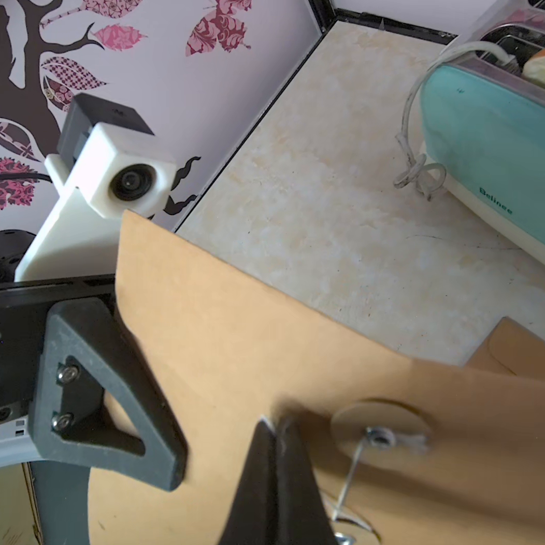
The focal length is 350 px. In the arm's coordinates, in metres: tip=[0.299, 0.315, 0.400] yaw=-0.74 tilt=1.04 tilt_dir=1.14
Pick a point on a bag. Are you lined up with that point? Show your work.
Bag: pixel (245, 328)
Spot straight below the gripper: (428, 445)
Error right in the image: about -0.005 m
Error up in the image: about 0.026 m
Image right, in the arm's axes = (cos(yaw), sin(yaw)) = (cos(-0.74), sin(-0.74)) = (0.738, -0.674)
Image up, in the arm's axes = (-sin(yaw), cos(yaw)) = (0.674, 0.738)
Move = error right * image right + error up * image up = -0.005 * (0.738, -0.674) + 0.026 * (0.674, 0.738) = (0.014, 0.023) m
Target = tip + move = (0.299, 0.315) + (0.014, 0.023) = (0.313, 0.338) m
Distance to move = sqrt(0.014^2 + 0.023^2) = 0.027 m
Lined up (within 0.02 m)? 0.027 >= 0.02, so no
